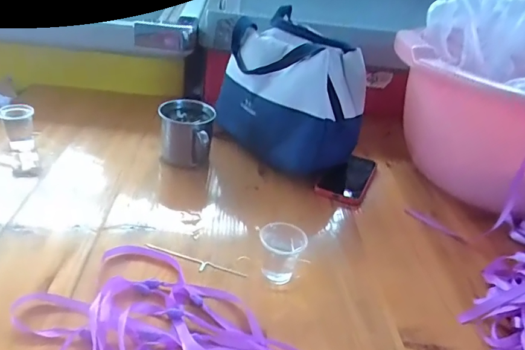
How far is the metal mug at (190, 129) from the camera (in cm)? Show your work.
Endpoints: (186, 98), (186, 167)
True span ≈ 10.3 cm
Span in pixels = 167 - 98 = 69 px
Focal length ≈ 430 px
Distance from the camera = focal length × true span / span in pixels = 430 × 10.3 / 69 = 64.2 cm
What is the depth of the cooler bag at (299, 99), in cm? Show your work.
Endpoints: (289, 4), (289, 173)
True span ≈ 26.5 cm
Span in pixels = 173 - 4 = 169 px
Distance from the camera = focal length × true span / span in pixels = 430 × 26.5 / 169 = 67.4 cm
